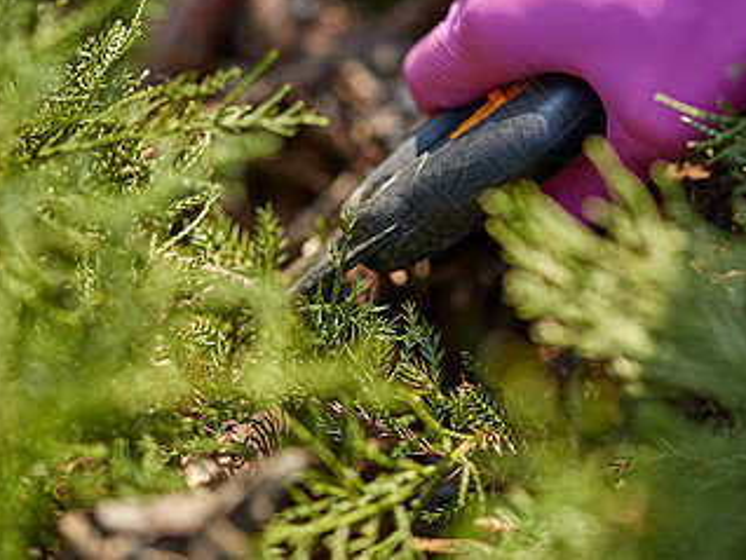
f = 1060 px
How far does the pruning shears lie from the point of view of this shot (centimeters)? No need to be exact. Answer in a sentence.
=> That's 33cm.
